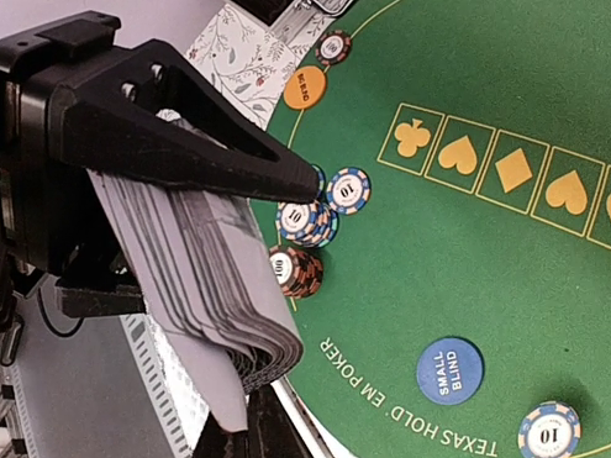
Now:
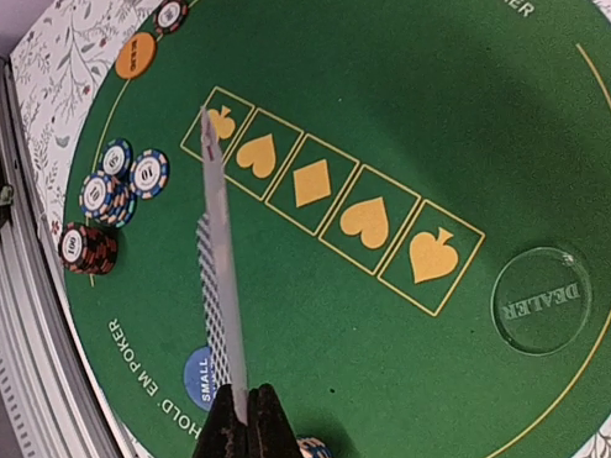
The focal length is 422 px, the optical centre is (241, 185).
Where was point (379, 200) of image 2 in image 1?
[573, 173]
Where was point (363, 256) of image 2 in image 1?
[571, 222]
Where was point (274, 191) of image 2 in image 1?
[482, 183]
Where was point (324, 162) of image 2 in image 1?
[520, 151]
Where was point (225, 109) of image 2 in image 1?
[416, 121]
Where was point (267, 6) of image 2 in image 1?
[429, 29]
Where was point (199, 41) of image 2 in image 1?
[371, 66]
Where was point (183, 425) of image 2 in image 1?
[416, 428]
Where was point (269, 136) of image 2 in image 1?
[465, 137]
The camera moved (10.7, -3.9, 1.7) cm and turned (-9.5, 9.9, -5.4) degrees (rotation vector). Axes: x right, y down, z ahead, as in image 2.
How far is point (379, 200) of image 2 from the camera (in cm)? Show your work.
Same point in image 1: (573, 173)
Lens distortion: too large to triangulate
Estimated depth ≈ 24.8 cm
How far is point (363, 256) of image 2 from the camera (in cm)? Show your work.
Same point in image 1: (571, 222)
Lens distortion: too large to triangulate
Estimated depth ≈ 24.5 cm
